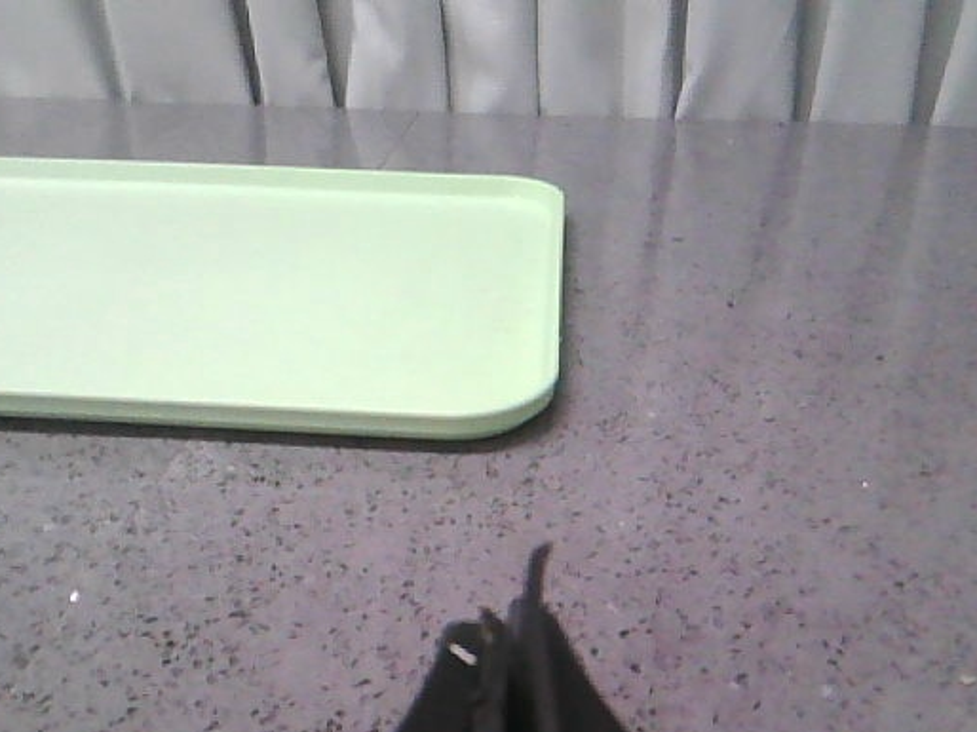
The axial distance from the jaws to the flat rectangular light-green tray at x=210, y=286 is 29.2 centimeters.
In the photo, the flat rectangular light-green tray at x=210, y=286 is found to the left of the gripper.
